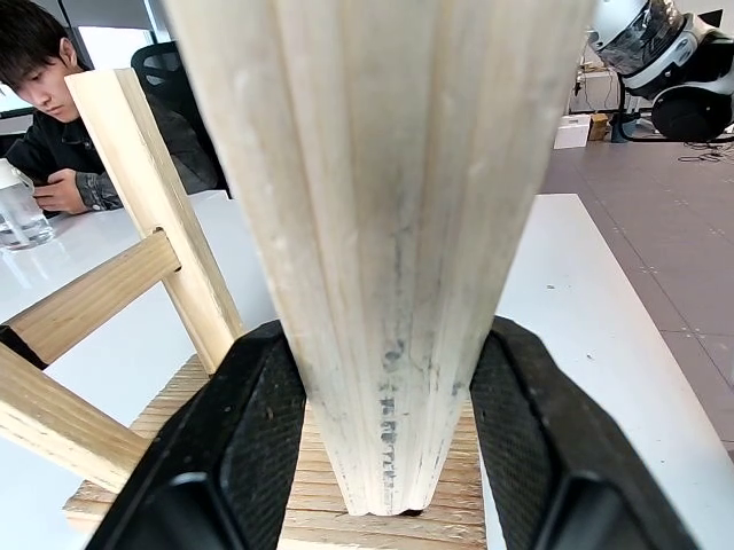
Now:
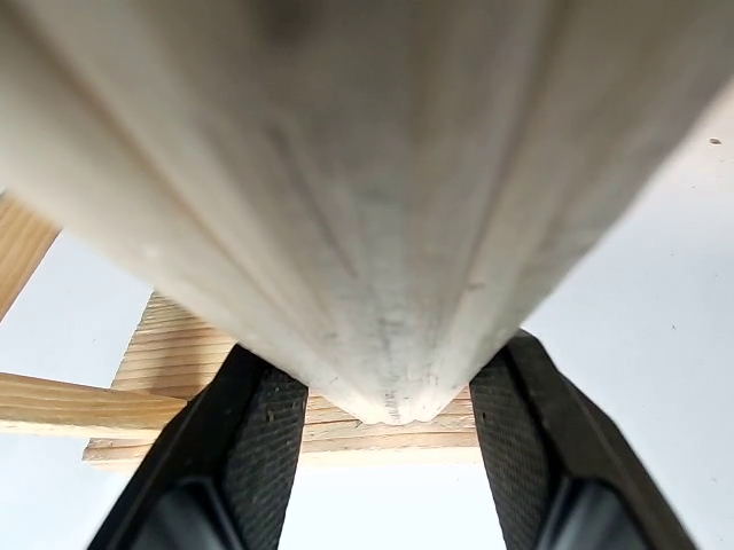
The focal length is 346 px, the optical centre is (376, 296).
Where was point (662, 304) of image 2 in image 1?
hidden
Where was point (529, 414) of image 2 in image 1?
on the gripper
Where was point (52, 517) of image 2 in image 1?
out of view
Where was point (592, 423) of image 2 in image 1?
on the gripper
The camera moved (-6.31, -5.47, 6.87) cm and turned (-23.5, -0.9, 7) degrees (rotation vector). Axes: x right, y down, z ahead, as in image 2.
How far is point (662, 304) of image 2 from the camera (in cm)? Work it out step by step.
Same point in image 1: hidden, so can't triangulate
Depth by eye ~ 21.3 cm
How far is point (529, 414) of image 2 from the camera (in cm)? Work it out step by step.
Same point in image 1: it moves with the camera, so can't triangulate
Depth by eye ~ 6.0 cm
